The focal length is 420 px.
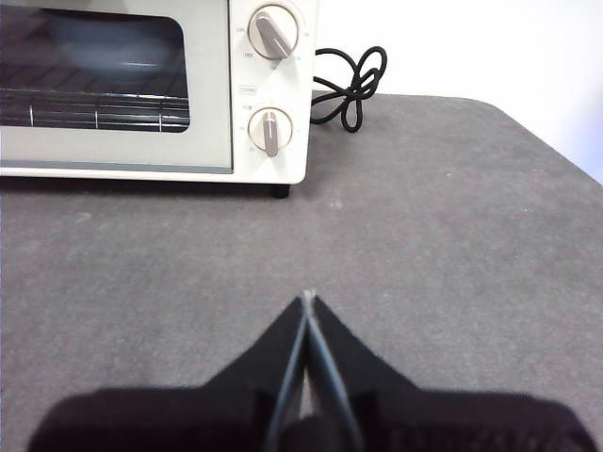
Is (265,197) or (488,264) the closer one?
(488,264)

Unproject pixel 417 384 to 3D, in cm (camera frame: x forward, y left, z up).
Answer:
(25.3, -6.5, -9.5)

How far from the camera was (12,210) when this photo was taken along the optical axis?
1.160ft

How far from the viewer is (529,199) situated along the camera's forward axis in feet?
1.53

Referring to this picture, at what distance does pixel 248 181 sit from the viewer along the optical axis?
380 mm

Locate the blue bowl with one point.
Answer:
(112,45)

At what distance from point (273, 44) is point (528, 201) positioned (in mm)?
320

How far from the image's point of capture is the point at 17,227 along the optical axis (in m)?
0.34

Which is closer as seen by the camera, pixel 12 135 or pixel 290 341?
pixel 290 341

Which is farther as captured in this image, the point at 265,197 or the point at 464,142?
the point at 464,142

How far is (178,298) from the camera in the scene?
29.0 centimetres

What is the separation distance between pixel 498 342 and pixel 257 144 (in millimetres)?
238

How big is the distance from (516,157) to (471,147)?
2.27 inches

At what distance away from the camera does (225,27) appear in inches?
12.15

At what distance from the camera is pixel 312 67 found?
330 mm

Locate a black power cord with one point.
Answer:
[351,87]

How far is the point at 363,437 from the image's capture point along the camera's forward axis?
0.213ft

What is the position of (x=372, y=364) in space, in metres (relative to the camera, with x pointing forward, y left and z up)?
(0.088, -0.013, -0.029)

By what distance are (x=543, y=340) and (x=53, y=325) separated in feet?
1.05
